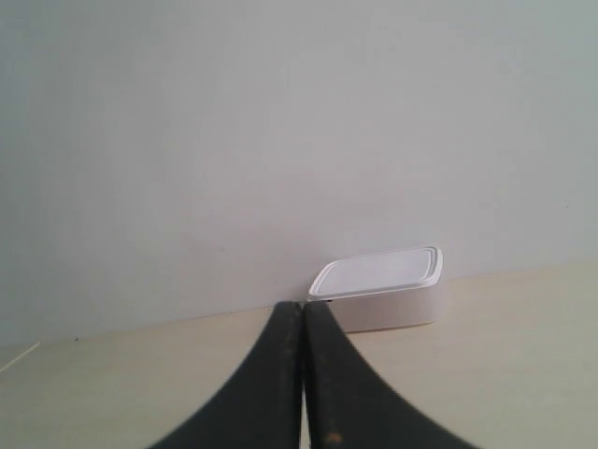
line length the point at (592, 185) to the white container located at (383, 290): 33 cm
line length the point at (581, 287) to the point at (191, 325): 65 cm
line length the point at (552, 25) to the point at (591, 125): 14 cm
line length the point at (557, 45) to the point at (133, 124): 66 cm
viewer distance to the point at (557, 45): 62 cm
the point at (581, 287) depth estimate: 61 cm
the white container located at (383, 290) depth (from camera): 63 cm
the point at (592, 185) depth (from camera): 65 cm
